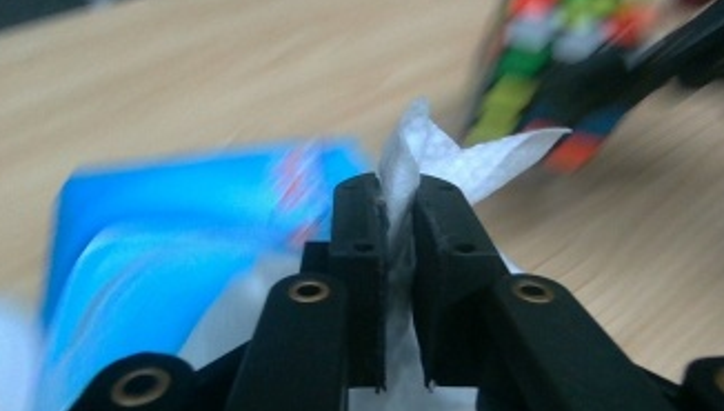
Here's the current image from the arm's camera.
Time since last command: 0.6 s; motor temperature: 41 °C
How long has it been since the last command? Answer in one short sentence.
It has been 0.6 s since the last command.
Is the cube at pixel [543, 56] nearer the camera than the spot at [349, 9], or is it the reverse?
The cube at pixel [543, 56]
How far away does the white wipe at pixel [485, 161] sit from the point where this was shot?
123 millimetres
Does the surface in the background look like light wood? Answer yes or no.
Yes
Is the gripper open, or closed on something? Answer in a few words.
Closed on something
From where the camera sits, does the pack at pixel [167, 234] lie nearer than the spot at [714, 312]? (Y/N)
Y
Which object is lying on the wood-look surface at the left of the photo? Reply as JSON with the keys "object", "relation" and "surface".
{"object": "blue pack", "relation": "on", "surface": "wood-look surface"}
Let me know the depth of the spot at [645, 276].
232 millimetres
